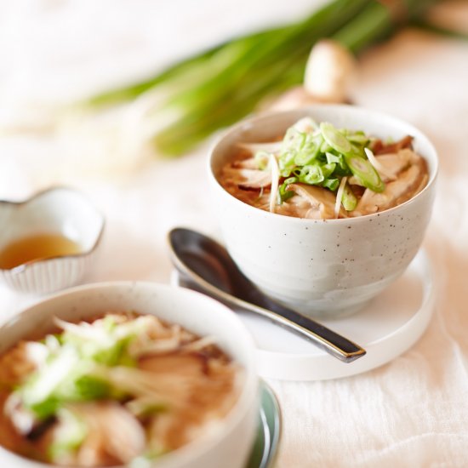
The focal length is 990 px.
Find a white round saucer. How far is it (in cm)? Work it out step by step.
Location: (362, 327)
Edge pixels: (259, 365), (433, 301)
Size in pixels = √((433 − 259)² + (365 − 301)²) = 185 px
Actual size ≈ 10.2 cm
Depth = focal length × actual size / size in pixels = 990 × 10.2 / 185 = 54.6 cm
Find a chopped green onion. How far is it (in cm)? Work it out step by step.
Location: (365, 173)
Edge pixels: (345, 155), (383, 191)
Size in pixels = √((383 − 345)² + (191 − 155)²) = 52 px
Actual size ≈ 2.8 cm
Depth = focal length × actual size / size in pixels = 990 × 2.8 / 52 = 53.3 cm
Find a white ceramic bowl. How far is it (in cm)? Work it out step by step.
Location: (329, 243)
Edge pixels: (217, 209), (421, 240)
Size in pixels = √((421 − 217)² + (240 − 209)²) = 206 px
Actual size ≈ 11.0 cm
Depth = focal length × actual size / size in pixels = 990 × 11.0 / 206 = 52.9 cm
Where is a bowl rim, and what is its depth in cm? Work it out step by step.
Location: (309, 112)
Edge pixels: (207, 160), (438, 158)
Size in pixels = √((438 − 207)² + (160 − 158)²) = 231 px
Actual size ≈ 14.1 cm
Depth = focal length × actual size / size in pixels = 990 × 14.1 / 231 = 60.4 cm
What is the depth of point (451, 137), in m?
0.785
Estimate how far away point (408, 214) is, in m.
0.515
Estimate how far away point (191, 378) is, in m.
0.432
